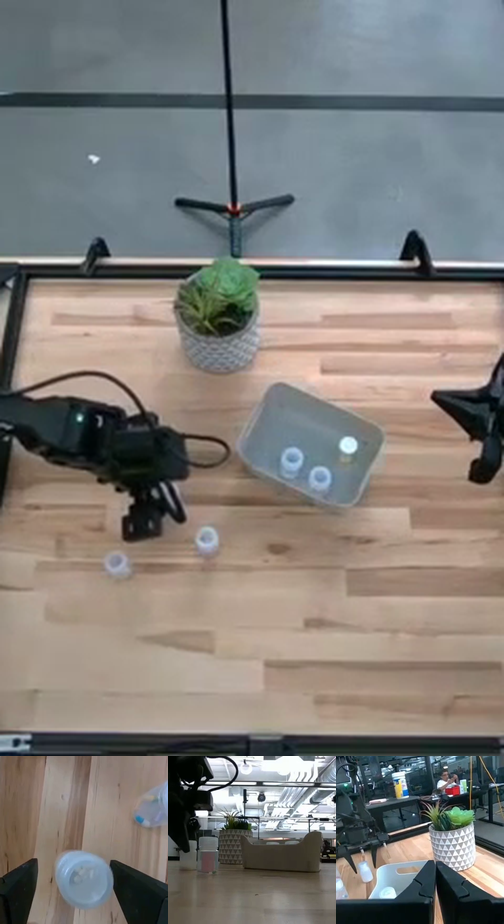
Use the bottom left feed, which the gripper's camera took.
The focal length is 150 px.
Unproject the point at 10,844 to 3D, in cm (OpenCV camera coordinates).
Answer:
(-6.7, 0.4, 13.0)

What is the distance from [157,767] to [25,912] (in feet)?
0.584

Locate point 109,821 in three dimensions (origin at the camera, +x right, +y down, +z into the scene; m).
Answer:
(0.024, -0.018, 0.151)

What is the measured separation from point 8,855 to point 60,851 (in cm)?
4.8

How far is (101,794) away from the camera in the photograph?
0.151 m

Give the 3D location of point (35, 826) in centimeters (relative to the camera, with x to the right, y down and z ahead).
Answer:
(-4.6, -1.3, 13.6)

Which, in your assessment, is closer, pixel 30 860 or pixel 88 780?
pixel 30 860

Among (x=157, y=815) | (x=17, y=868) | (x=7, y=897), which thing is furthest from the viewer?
(x=157, y=815)

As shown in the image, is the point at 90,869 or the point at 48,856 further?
the point at 48,856

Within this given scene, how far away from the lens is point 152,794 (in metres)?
0.139

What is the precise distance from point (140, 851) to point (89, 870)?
87mm

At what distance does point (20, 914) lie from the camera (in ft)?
0.233

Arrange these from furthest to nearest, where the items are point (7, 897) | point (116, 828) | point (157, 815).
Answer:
1. point (116, 828)
2. point (157, 815)
3. point (7, 897)

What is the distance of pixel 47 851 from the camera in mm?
137

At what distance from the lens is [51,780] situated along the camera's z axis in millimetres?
142

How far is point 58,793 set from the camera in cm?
14.3

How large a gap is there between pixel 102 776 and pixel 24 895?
12.9 cm

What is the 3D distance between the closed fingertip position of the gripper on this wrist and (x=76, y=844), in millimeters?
38

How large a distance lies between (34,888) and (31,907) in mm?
49

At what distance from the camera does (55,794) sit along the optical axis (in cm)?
14.2

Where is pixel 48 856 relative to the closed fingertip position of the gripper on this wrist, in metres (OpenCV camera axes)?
(-0.027, -0.005, 0.028)

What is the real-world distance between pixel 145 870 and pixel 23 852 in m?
0.119

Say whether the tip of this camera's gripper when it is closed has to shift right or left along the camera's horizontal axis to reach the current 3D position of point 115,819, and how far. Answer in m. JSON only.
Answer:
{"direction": "right", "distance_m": 0.036}

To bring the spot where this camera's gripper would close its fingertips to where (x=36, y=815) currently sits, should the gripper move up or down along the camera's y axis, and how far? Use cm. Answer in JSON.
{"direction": "up", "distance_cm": 4.3}

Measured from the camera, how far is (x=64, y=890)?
85 millimetres

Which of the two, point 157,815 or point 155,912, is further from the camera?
point 157,815

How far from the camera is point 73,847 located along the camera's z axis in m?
0.143
